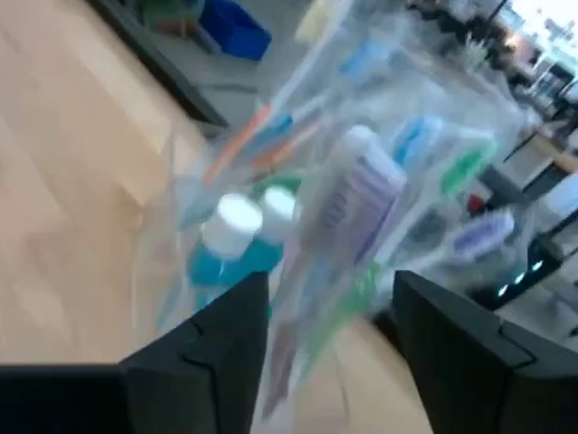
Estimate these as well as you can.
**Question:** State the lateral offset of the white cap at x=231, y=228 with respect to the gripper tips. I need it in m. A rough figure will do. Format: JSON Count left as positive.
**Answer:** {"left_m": 0.04}

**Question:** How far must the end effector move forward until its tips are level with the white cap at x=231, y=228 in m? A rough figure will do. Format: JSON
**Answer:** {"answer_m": 0.06}

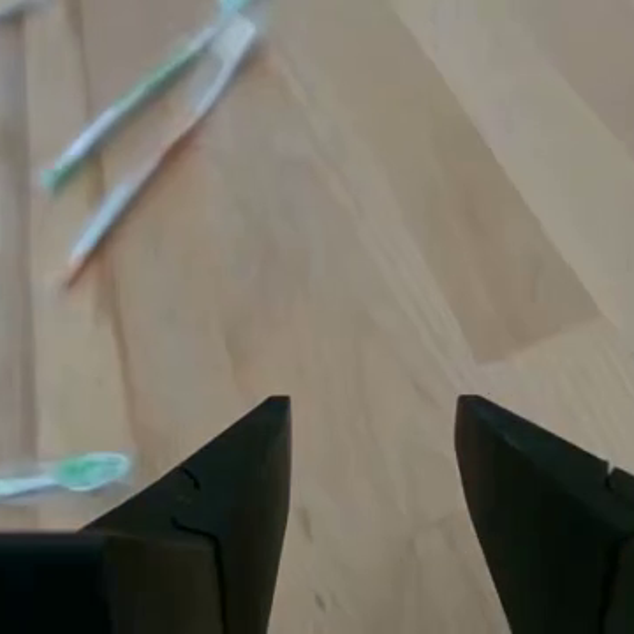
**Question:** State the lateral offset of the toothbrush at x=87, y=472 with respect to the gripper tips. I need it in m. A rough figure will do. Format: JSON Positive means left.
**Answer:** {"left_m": 0.10}

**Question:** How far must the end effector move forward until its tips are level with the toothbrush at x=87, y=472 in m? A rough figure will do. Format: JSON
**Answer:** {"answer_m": 0.09}

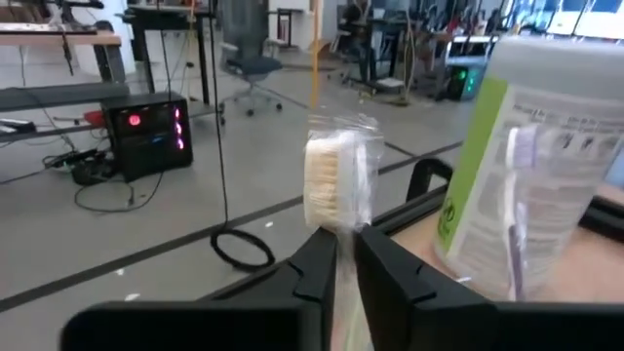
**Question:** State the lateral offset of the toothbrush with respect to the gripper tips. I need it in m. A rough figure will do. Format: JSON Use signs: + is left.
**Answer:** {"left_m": -0.14}

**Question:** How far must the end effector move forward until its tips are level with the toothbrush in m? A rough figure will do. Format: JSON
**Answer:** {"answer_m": 0.13}

